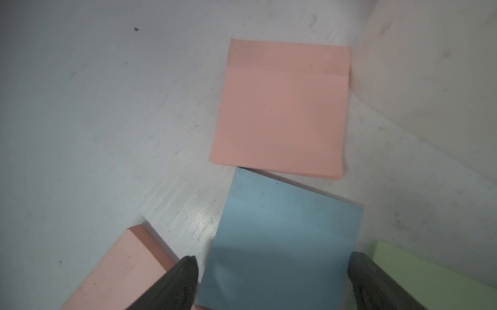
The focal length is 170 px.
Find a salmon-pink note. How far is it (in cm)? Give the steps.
Position in the image: (280, 129)
Endpoints: (276, 171), (284, 43)
Size in pixels = sqrt((284 - 276)^2 + (171 - 43)^2) = 128 px
Real size: about 8.0 cm
Distance from the camera = focal length * real size / size in pixels = 170 * 8.0 / 128 = 10.6 cm
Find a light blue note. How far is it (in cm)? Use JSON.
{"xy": [287, 234], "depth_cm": 10.1}
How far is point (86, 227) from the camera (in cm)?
11.8
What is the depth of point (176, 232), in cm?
11.2
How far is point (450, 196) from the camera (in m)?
0.098
